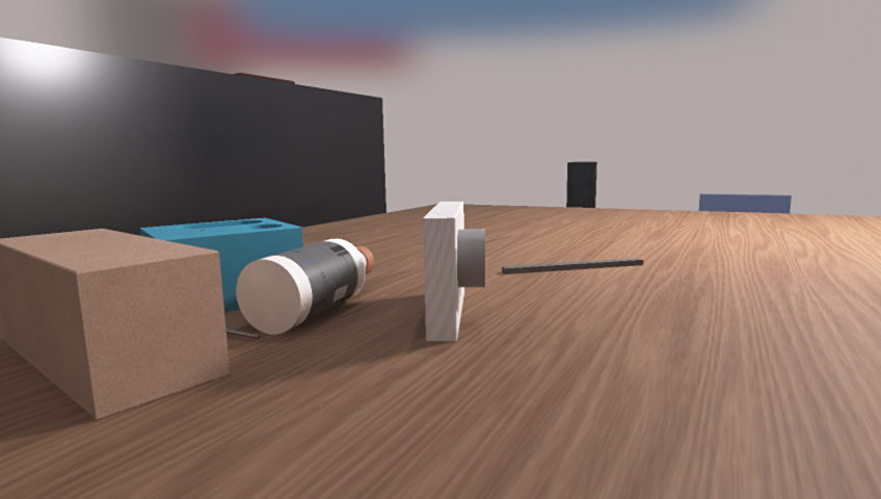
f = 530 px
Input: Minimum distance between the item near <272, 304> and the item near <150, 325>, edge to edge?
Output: 5 cm
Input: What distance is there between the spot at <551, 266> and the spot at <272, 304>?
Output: 33 cm
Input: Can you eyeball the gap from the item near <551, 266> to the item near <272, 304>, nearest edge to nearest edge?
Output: 15 cm
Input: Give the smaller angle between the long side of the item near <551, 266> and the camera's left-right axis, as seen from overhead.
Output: 12 deg
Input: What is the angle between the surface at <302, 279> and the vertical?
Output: 28 deg
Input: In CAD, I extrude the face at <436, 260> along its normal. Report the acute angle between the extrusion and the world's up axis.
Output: 90 deg
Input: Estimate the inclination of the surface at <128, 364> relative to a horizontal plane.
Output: 90 deg
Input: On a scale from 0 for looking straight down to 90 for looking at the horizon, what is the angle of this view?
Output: 80 deg
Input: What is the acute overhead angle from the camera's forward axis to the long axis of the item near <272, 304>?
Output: 20 deg
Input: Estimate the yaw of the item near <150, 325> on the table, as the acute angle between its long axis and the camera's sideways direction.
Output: 40 deg
